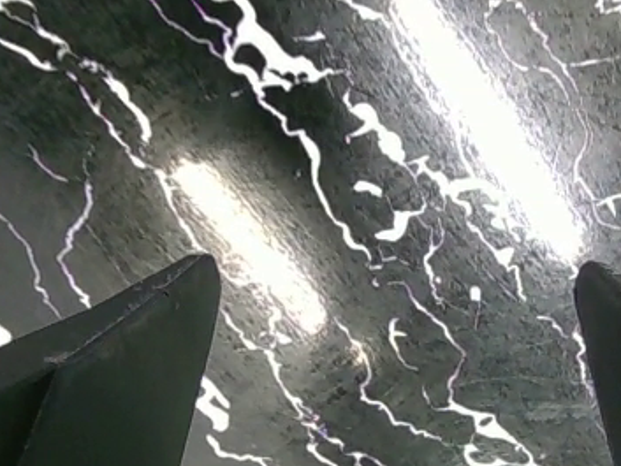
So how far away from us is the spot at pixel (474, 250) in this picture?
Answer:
about 28.8 centimetres
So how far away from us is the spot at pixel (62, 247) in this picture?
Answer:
about 27.6 centimetres
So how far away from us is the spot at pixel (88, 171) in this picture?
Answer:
about 26.7 centimetres
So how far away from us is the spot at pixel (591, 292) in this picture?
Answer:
about 13.5 centimetres
